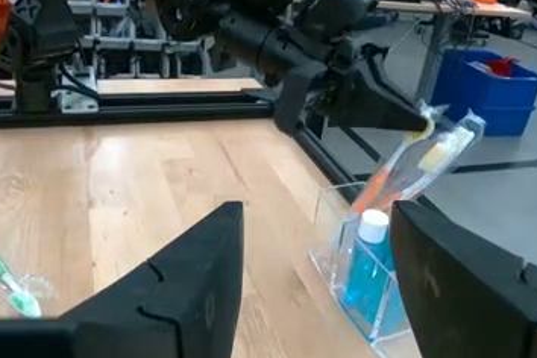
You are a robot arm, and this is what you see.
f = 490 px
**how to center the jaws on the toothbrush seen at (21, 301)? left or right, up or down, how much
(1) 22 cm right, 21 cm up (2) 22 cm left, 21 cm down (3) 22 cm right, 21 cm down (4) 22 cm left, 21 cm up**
(2)

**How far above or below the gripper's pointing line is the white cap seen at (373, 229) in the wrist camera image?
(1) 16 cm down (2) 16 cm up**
(1)

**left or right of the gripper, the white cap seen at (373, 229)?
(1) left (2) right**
(2)

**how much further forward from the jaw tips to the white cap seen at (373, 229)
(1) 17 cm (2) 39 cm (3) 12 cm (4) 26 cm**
(4)

